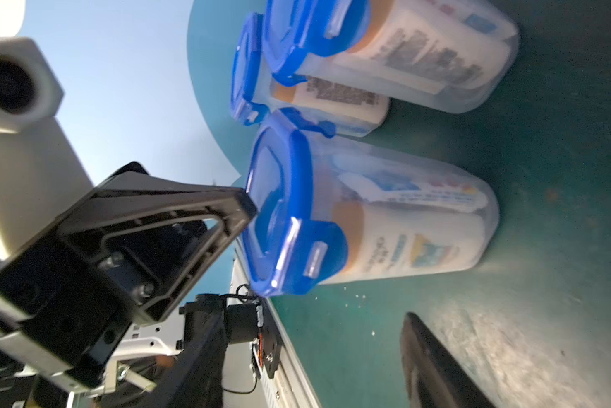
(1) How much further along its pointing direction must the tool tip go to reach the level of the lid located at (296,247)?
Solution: Roughly 0.028 metres
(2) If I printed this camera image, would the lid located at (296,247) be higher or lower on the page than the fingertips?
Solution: Higher
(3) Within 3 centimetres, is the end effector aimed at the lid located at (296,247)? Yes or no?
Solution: Yes
